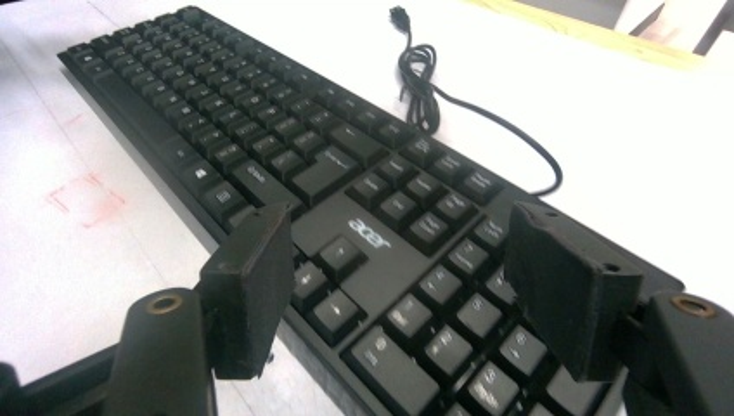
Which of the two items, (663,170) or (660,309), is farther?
(663,170)

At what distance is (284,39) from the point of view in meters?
0.350

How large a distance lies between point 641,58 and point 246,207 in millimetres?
363

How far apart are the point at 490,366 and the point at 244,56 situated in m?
0.271

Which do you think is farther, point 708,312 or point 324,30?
point 324,30

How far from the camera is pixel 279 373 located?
0.150 m

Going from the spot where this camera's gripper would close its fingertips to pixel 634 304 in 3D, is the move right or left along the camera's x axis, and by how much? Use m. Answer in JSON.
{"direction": "right", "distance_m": 0.040}

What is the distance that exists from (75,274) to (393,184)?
6.42 inches

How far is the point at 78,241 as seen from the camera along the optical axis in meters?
0.196

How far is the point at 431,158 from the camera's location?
205 millimetres

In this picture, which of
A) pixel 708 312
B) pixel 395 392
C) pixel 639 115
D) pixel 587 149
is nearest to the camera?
pixel 708 312

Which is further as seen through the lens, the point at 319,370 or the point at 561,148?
the point at 561,148

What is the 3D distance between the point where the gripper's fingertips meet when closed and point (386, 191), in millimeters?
79

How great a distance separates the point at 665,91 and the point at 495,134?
159 millimetres

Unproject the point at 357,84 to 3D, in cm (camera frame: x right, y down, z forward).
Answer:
(-0.7, -9.7, 29.8)

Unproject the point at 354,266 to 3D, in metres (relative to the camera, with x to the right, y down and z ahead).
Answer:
(-0.005, 0.026, 0.165)

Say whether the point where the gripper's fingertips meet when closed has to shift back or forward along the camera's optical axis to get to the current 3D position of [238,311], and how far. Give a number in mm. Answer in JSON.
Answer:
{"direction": "back", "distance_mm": 43}

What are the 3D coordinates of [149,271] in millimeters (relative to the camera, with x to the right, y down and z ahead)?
(-106, 31, 184)

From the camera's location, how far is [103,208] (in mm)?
212

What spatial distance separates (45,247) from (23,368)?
0.067m

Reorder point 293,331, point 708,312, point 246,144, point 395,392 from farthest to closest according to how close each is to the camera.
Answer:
point 246,144 → point 293,331 → point 395,392 → point 708,312

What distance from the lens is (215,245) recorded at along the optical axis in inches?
7.30

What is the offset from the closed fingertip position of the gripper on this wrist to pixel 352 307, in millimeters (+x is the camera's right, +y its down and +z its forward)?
(-14, 33, 38)

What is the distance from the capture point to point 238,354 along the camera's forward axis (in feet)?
0.233

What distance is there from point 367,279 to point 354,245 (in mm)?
18

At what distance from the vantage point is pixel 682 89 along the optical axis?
29.7 centimetres

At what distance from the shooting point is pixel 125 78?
0.279 m
